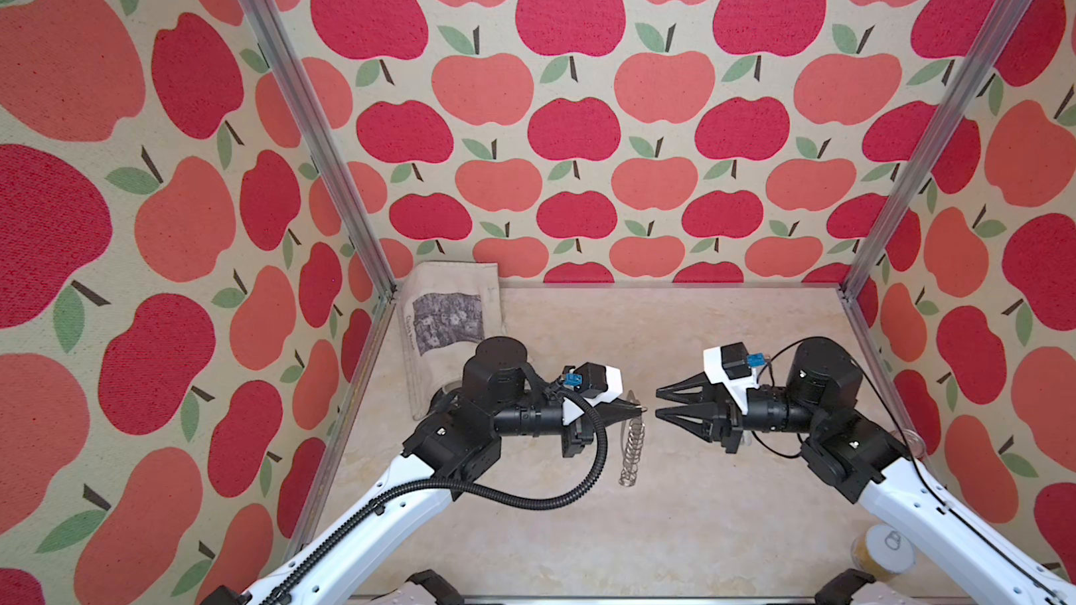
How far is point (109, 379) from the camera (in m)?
0.557
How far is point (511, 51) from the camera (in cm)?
88.1
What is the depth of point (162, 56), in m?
0.623
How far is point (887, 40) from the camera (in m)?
0.851
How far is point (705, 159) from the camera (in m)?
1.031
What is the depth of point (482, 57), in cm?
88.2
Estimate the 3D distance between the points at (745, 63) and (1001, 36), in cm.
40.6
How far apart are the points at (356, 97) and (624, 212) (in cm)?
58.6
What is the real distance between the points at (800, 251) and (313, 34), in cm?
110.7
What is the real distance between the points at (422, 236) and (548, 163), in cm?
37.1
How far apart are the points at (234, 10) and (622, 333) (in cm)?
90.9
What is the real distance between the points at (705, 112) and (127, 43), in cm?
87.1
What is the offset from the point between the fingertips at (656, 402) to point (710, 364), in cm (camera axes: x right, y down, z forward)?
4.8, -5.5, -8.8
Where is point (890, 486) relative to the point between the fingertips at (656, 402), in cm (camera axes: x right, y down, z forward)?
22.0, 6.5, -13.4
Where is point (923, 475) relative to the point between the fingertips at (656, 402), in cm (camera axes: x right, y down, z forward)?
25.8, 5.6, -12.8
